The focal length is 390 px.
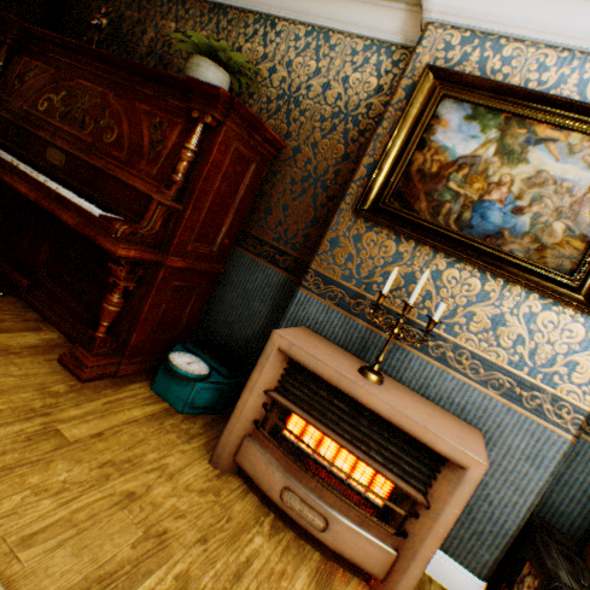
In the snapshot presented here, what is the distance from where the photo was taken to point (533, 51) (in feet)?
7.22

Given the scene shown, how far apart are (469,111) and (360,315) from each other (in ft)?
4.56

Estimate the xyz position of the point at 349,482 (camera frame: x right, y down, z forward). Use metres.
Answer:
(0.29, 1.03, 2.18)

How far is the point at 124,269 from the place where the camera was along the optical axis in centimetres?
239

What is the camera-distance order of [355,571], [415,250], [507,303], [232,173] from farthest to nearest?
[232,173] → [415,250] → [507,303] → [355,571]

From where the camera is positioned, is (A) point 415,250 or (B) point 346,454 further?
(A) point 415,250

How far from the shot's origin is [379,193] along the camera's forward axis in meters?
2.48

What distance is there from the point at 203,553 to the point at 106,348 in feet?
4.74

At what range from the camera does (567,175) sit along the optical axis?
6.94 ft

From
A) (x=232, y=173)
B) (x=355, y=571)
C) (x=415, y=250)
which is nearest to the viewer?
(x=355, y=571)

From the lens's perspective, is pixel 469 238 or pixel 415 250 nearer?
pixel 469 238

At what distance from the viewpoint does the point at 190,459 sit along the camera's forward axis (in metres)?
2.27

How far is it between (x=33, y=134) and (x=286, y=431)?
3015 mm

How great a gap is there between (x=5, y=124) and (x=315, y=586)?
400cm

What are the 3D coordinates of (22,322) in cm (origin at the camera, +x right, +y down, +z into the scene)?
(-199, 20, 274)

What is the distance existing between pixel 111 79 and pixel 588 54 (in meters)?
3.06

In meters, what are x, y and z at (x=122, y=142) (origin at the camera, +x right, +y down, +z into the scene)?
(-1.23, -1.09, 2.67)

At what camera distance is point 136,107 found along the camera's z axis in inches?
106

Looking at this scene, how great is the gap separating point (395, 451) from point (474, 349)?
0.77 meters

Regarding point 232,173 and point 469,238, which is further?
point 232,173

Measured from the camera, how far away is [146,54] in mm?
3729

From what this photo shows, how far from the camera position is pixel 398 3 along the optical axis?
2.69 m

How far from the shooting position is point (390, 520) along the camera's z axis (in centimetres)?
202
